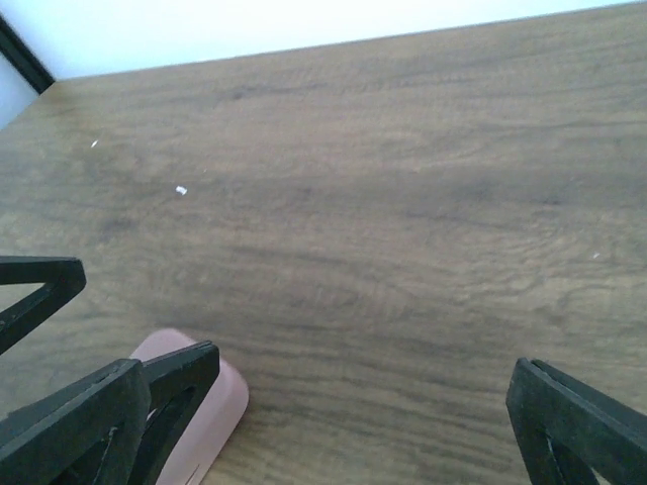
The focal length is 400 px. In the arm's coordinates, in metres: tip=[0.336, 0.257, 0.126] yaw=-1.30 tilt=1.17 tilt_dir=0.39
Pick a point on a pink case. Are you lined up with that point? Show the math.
Pink case: at (214, 421)
Where the gripper would land if lowered straight down: (393, 475)
Error right in the picture ≈ -0.078 m
Error up in the picture ≈ 0.021 m
Picture right, in the arm's axes = (cos(yaw), sin(yaw)) = (cos(-1.30), sin(-1.30)) = (0.267, -0.964)
Picture up, in the arm's axes = (-sin(yaw), cos(yaw)) = (0.964, 0.267)
Move = error right · picture right + error up · picture up = -0.078 · (0.267, -0.964) + 0.021 · (0.964, 0.267) = (-0.001, 0.081) m
Target = tip + move = (0.336, 0.257) + (-0.001, 0.081) = (0.335, 0.338) m
Length of the move = √((-0.001)² + 0.081²) = 0.081 m
Lined up (within 0.02 m)? 0.081 ≥ 0.02, so no
